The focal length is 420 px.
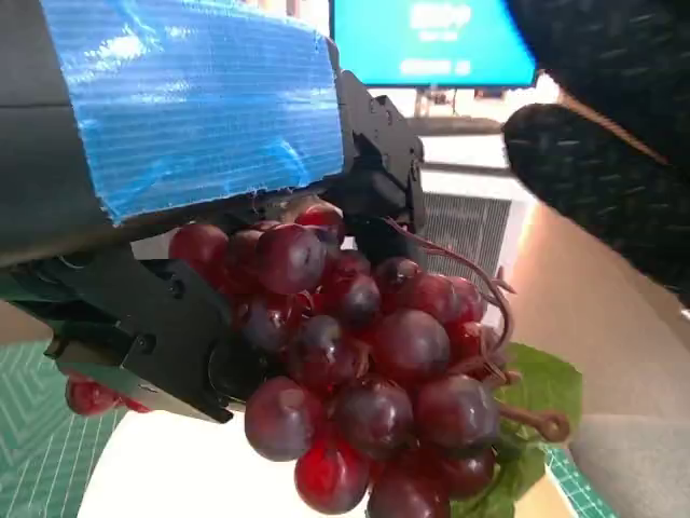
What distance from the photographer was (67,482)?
0.264 metres

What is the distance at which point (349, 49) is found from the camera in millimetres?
1052

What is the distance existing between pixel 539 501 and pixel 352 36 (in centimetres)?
106.8

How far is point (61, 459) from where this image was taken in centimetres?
27.9

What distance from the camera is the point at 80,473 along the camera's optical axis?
270 mm

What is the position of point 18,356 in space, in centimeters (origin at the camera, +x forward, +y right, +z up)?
(37.1, -28.8, -8.4)

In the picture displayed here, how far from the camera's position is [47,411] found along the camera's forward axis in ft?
1.031

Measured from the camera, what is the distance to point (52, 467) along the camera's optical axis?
0.273 metres

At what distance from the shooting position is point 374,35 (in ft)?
3.392

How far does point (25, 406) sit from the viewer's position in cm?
31.9

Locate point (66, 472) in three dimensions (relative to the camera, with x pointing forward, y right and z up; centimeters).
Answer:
(27.0, -17.9, -13.6)
